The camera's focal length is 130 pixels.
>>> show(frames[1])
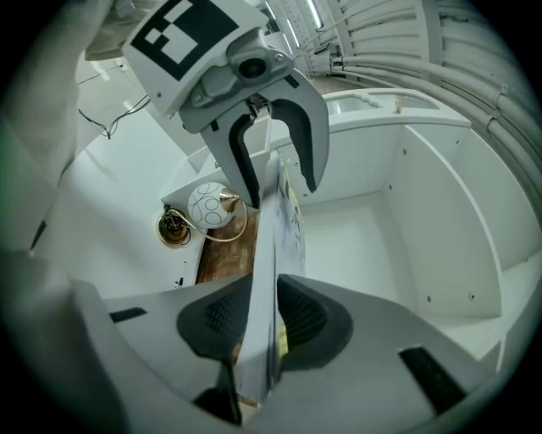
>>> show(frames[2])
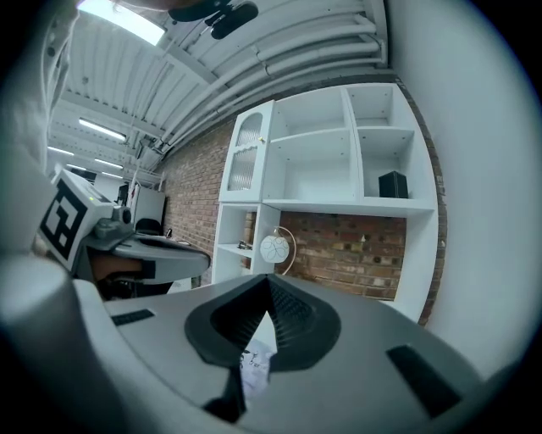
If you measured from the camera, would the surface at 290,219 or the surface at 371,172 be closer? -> the surface at 371,172
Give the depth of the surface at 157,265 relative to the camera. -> 3.4 in
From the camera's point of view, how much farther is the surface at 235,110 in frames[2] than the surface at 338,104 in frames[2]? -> 32.5 in
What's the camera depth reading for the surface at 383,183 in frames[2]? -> 15.8 in
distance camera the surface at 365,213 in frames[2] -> 20.4 in
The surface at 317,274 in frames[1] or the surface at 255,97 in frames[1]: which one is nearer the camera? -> the surface at 255,97 in frames[1]
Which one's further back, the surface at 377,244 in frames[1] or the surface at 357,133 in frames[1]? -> the surface at 377,244 in frames[1]
